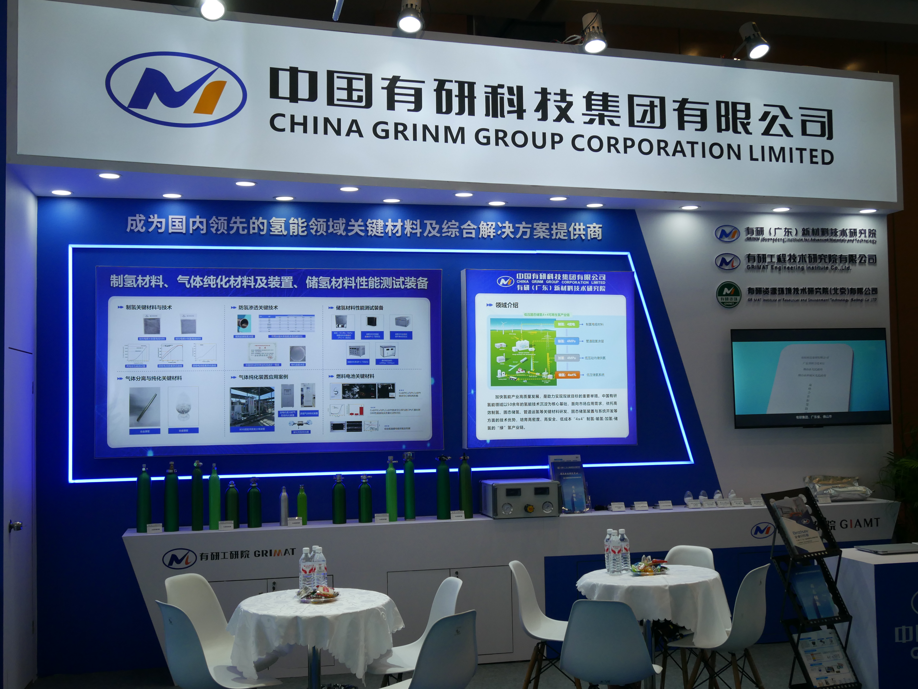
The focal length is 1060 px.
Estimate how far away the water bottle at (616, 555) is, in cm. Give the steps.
Edges: (614, 530), (615, 575)
Real size: about 23.8 cm
Apparent size = sqrt((615 - 614)^2 + (575 - 530)^2) = 45 px
Depth = focal length * real size / apparent size = 1060 * 23.8 / 45 = 560.6 cm
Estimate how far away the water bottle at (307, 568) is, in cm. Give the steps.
Edges: (306, 546), (306, 590)
Real size: about 21.1 cm
Apparent size = 590 - 546 = 44 px
Depth = focal length * real size / apparent size = 1060 * 21.1 / 44 = 508.3 cm
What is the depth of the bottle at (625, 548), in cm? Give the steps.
Edges: (623, 528), (627, 572)
Real size: about 23.7 cm
Apparent size = sqrt((627 - 623)^2 + (572 - 528)^2) = 44 px
Depth = focal length * real size / apparent size = 1060 * 23.7 / 44 = 571.0 cm
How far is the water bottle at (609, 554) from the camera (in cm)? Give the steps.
Edges: (610, 528), (607, 572)
Real size: about 23.9 cm
Apparent size = sqrt((610 - 607)^2 + (572 - 528)^2) = 44 px
Depth = focal length * real size / apparent size = 1060 * 23.9 / 44 = 575.8 cm
